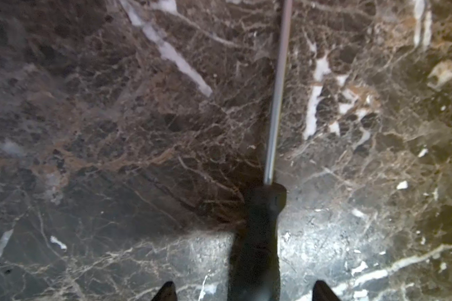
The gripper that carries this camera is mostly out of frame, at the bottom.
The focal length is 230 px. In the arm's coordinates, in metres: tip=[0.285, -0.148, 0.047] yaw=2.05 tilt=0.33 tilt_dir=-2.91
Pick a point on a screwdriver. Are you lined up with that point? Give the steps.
Screwdriver: pixel (253, 296)
Going straight down, the gripper lands at: (240, 277)
Offset right in the image ≈ 0.006 m
Offset up in the image ≈ -0.005 m
Image right, in the arm's axes = (cos(yaw), sin(yaw)) = (cos(2.05), sin(2.05)) = (-0.461, 0.887)
Image up, in the arm's axes = (-sin(yaw), cos(yaw)) = (-0.887, -0.461)
Move = offset right × image right + offset up × image up = 0.006 × (-0.461, 0.887) + (-0.005) × (-0.887, -0.461) = (0.002, 0.008) m
New position = tip + move = (0.285, -0.148) + (0.002, 0.008) = (0.287, -0.140) m
Distance to move = √(0.002² + 0.008²) = 0.008 m
Lined up (within 0.02 m)? 0.008 < 0.02, so yes
